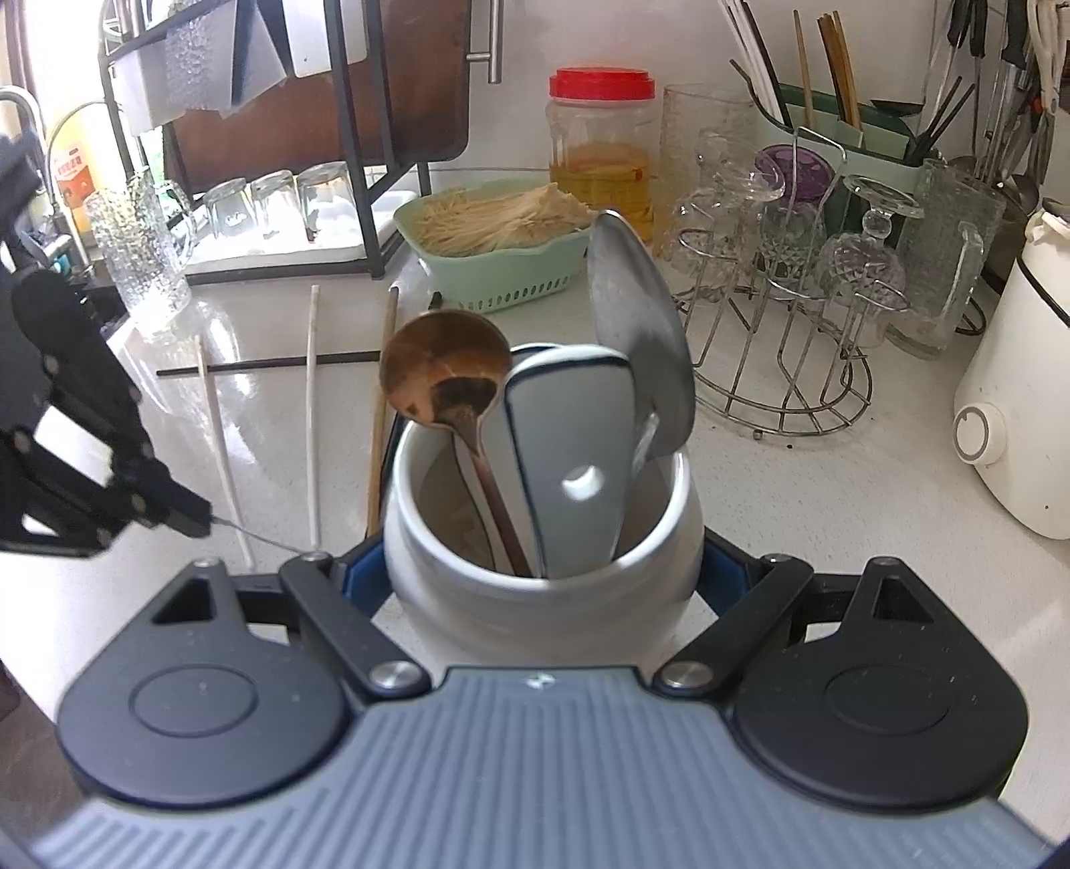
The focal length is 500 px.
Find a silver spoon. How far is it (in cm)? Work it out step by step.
Location: (634, 335)
Edges: (601, 214), (678, 448)
Apparent size = sqrt((678 - 601)^2 + (448 - 214)^2) = 246 px
Physical size: about 4.9 cm
Depth = focal length * physical size / apparent size = 500 * 4.9 / 246 = 10.0 cm
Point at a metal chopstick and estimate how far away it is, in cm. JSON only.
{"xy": [261, 535], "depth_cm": 23.1}
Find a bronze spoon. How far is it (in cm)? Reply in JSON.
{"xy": [441, 375], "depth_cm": 9.9}
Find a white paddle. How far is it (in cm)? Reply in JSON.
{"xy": [568, 428], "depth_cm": 8.0}
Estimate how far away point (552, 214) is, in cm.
30.7
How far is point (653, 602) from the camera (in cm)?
8.9
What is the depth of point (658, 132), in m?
0.376
